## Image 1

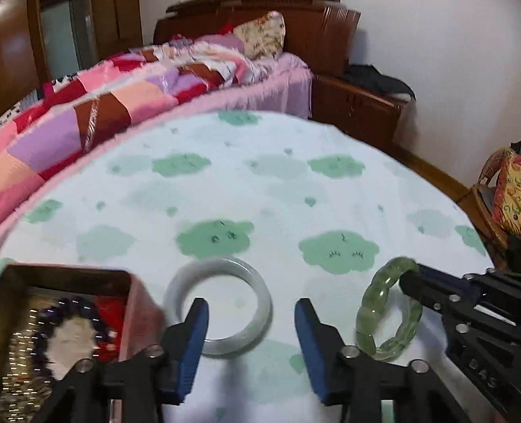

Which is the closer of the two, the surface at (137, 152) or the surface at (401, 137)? the surface at (137, 152)
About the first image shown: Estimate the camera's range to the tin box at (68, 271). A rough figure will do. 13 centimeters
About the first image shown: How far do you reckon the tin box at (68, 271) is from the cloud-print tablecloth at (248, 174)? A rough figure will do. 20 centimeters
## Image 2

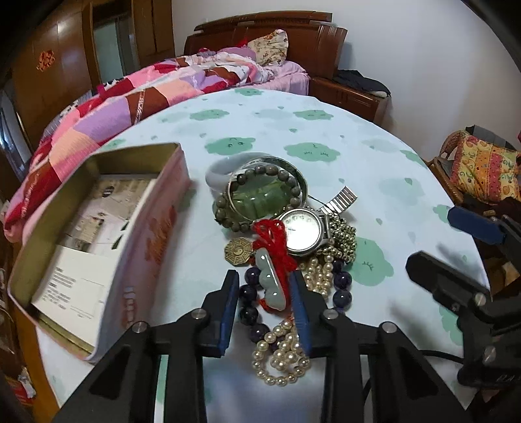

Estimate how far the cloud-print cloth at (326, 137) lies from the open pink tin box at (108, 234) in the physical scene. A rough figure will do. 30 centimeters
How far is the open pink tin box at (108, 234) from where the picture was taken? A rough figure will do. 15 centimeters
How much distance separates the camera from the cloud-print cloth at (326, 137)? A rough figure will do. 26 centimeters
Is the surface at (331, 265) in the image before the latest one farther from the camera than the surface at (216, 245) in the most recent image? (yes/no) yes
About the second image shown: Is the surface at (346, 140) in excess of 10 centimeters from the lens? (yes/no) yes
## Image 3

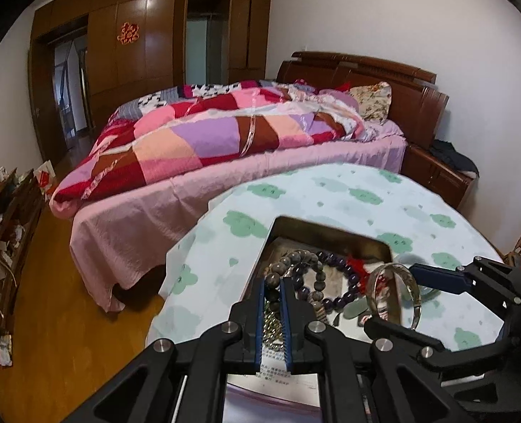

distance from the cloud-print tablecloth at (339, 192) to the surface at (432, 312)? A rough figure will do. 26 centimeters
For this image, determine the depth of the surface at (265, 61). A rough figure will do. 292 centimeters
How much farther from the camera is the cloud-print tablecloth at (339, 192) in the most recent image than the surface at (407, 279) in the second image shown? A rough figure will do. 26 centimeters
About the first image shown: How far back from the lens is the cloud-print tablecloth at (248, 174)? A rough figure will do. 26 centimeters
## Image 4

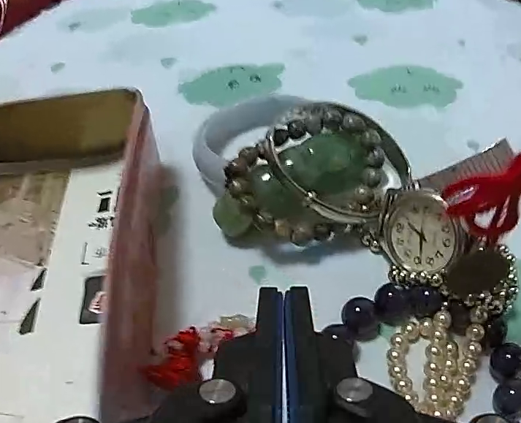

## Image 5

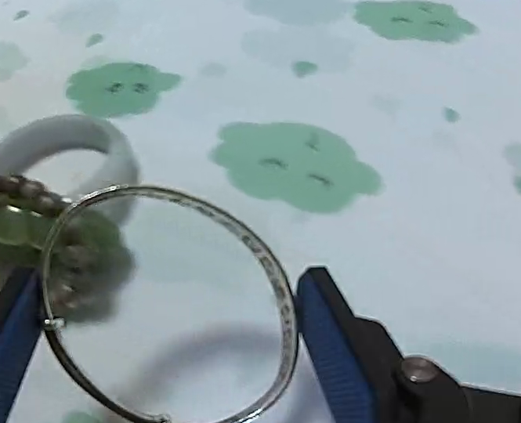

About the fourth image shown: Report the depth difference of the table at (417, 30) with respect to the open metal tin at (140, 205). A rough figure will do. 12 centimeters
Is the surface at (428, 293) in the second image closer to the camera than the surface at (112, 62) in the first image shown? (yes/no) yes
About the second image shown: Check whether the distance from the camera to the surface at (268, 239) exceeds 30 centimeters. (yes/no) no
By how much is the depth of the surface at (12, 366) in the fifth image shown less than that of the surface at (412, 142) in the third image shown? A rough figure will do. 119 centimeters
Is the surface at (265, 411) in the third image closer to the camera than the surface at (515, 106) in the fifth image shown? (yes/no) yes
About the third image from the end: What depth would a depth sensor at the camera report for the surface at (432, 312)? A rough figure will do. 19 centimeters
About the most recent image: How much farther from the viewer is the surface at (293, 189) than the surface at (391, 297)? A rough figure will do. 3 centimeters
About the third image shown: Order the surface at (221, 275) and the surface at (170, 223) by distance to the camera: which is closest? the surface at (221, 275)
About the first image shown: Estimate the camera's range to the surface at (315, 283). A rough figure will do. 17 centimeters
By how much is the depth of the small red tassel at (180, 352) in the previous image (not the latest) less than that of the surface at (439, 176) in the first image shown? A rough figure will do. 119 centimeters
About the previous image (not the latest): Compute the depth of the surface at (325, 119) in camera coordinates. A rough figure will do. 19 centimeters
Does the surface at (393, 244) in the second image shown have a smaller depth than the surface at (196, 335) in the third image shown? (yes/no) yes
